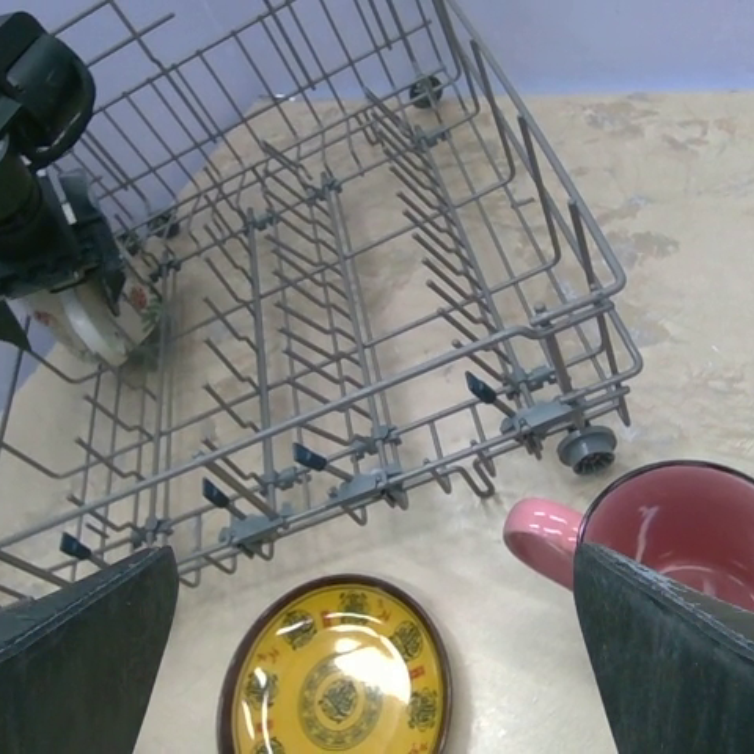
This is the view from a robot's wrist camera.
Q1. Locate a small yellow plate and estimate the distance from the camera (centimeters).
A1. (338,684), 42 cm

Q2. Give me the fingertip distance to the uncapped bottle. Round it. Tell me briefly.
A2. This photo doesn't show any uncapped bottle.

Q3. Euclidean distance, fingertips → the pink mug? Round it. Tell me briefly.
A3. About 22 cm straight-line.

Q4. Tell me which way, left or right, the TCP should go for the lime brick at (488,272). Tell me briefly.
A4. I can't answer that: there isn't a lime brick in the photo.

